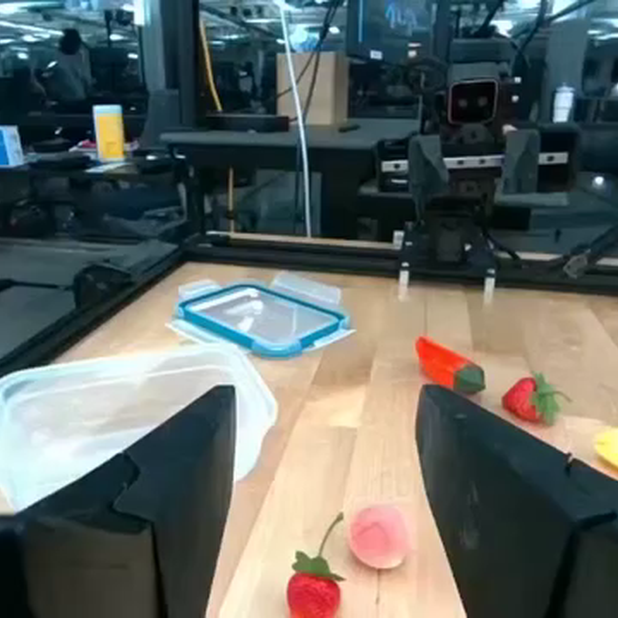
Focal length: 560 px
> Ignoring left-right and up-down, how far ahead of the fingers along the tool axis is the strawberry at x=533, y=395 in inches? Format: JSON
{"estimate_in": 10.9}
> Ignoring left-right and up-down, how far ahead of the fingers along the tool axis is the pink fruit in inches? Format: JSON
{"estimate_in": 5.7}
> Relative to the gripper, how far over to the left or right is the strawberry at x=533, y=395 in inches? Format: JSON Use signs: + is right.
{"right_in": 7.1}
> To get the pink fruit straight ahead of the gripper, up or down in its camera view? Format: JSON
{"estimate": "down"}
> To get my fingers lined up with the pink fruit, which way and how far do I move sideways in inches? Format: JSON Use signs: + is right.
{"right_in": 1.7}
